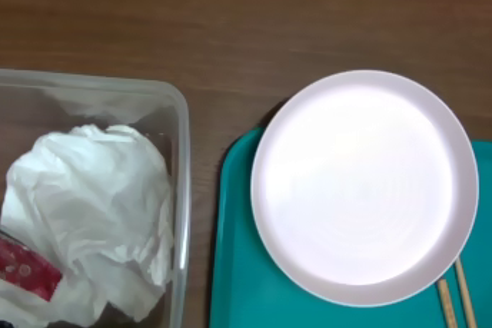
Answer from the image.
Prompt: Quick one: the white bowl @ [365, 172] wider than 3 in?
[A] No [B] Yes
Response: B

Prompt: Is it left or right that the white bowl @ [365, 172] needs to move in order to be horizontally centred in the image?
[A] left [B] right
Response: A

